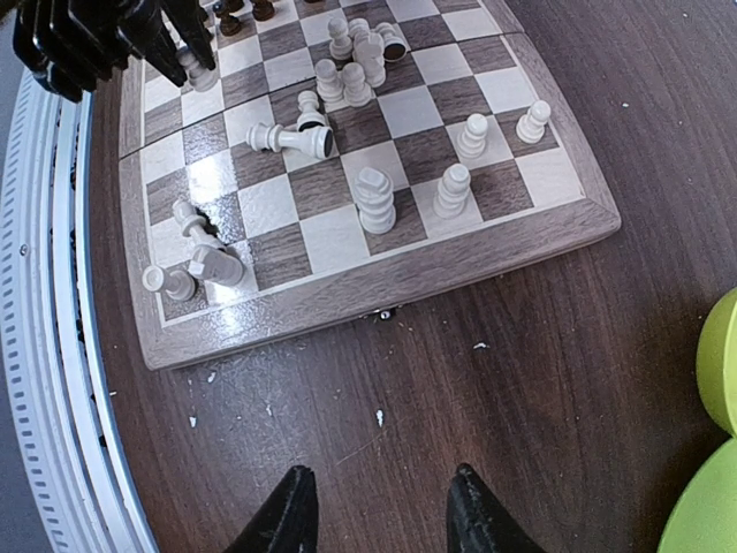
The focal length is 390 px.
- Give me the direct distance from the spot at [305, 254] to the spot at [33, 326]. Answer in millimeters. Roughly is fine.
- Best guess: 247mm.
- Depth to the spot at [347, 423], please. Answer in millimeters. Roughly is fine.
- About 209mm from the camera.
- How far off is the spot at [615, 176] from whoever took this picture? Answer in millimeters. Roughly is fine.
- The camera is 220mm from the spot at [615, 176].
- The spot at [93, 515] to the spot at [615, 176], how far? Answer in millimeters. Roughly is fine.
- 449mm or so.
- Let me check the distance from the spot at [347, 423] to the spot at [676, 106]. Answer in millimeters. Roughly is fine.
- I get 334mm.
